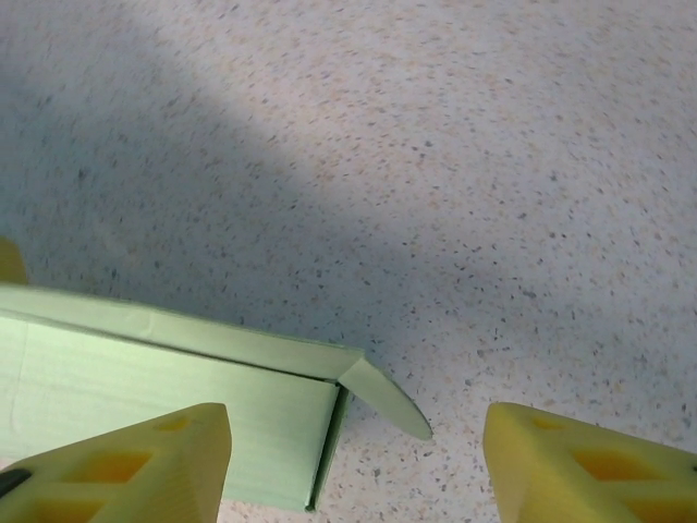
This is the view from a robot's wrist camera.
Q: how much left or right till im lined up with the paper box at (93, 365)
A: 8.0 cm to the left
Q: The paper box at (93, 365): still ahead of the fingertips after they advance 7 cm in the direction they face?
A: no
